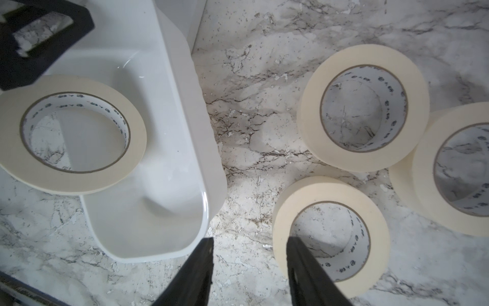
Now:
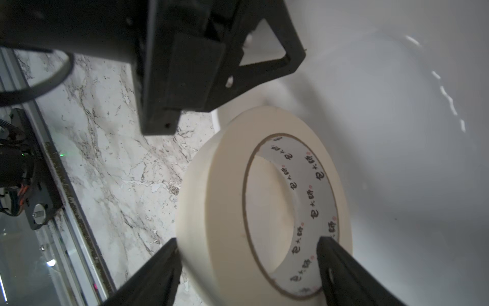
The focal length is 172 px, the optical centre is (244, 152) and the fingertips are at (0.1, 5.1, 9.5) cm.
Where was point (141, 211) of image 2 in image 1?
[74, 243]
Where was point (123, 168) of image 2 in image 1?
[44, 227]
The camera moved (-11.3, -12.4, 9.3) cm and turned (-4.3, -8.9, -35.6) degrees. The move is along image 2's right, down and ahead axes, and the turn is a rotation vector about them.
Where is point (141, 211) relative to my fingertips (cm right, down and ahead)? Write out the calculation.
In image 1: (74, 243)
Lens distortion: small
Without the rotation = (74, 243) rotated by (4.3, 8.9, 35.6) degrees = (107, 127)
Parallax in y = 127 - 211 = -84 px
Pixels from centre = 127 - 152 = -25 px
Depth = (focal length * move down - pixels from centre * move ahead) / parallax = (172 * (-12.4) - (-25) * 9.3) / (-84) = (-2132.8 - (-232.5)) / (-84) = -1900.3 / (-84) = 22.6 cm
Right of the camera ~ -13.6 cm
Down from the camera ~ 7.2 cm
Offset = (right, down, depth) - fingertips = (-13.6, 7.2, 22.6) - (0.1, 5.1, 9.5) = (-13.7, 2.1, 13.1) cm
Between the fingers? no
